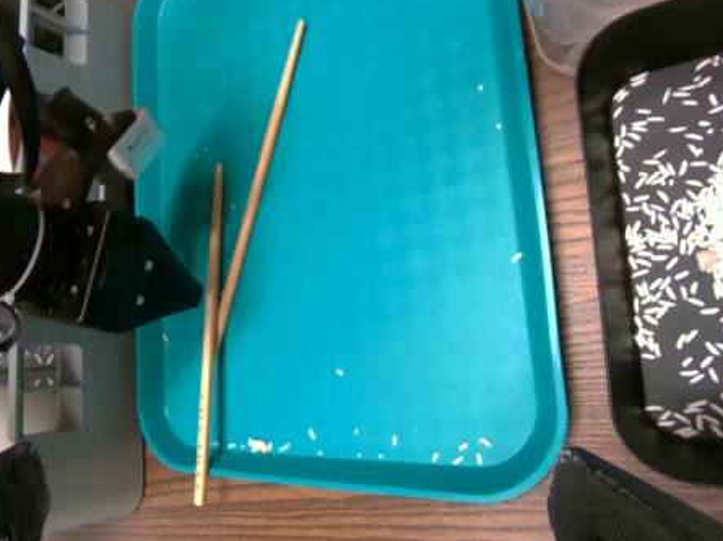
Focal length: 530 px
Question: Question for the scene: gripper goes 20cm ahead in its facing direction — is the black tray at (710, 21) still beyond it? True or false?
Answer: false

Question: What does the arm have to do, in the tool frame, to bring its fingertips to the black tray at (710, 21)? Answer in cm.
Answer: 16.6cm right, then 7.8cm up, then 16.5cm forward

